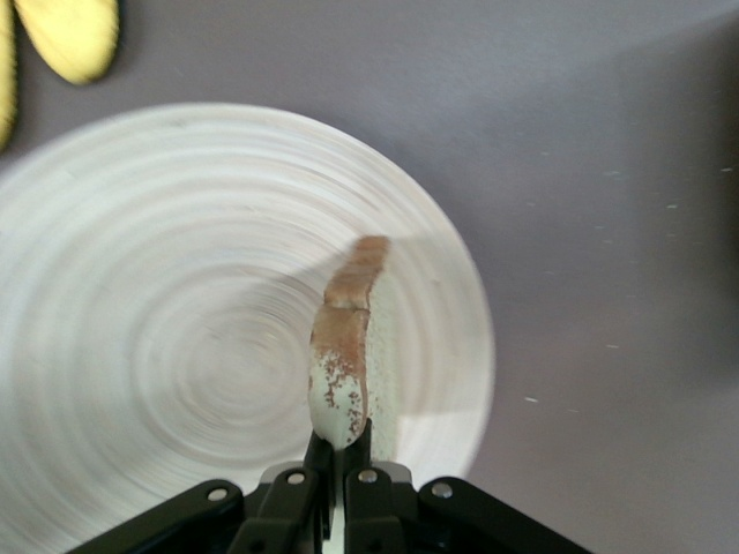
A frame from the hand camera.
Input: Report the depth value at the toast located at (x=344, y=346).
Output: 13 cm or so.
Input: How much distance separates the camera from point (x=699, y=184)?
Output: 32 cm or so.
Input: What's the distance from my viewpoint to point (x=434, y=64)?
Output: I'd say 27 cm.
Input: point (x=587, y=350) or point (x=452, y=481) nearer to camera
Output: The nearer one is point (x=452, y=481).
Input: How far away from the viewer does point (x=713, y=20) sit?
Output: Around 29 cm.
Input: What's the camera's distance to point (x=641, y=444)?
Output: Maybe 36 cm.
Input: What depth would a depth sensor at the camera report for point (x=596, y=27)?
Output: 28 cm.
